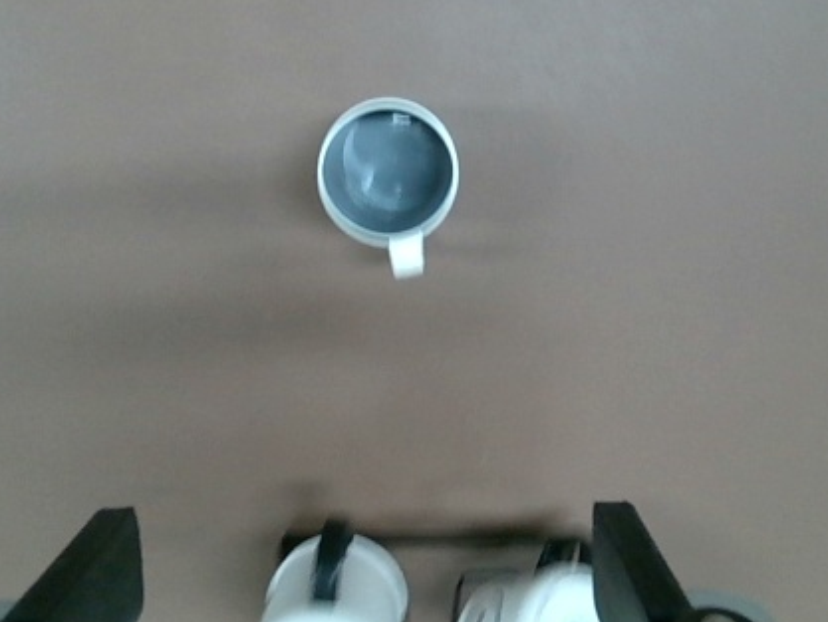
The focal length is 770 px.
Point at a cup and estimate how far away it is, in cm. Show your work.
Position in the image: (388, 173)
Opposite edges: (321, 152), (450, 209)
Apparent span = √((450 - 321)² + (209 - 152)²) = 141 px
Real span ≈ 9.1 cm
Distance = focal length × real span / apparent span = 770 × 9.1 / 141 = 49.7 cm
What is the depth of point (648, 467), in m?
0.579
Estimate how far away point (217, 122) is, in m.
0.538
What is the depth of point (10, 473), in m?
0.595
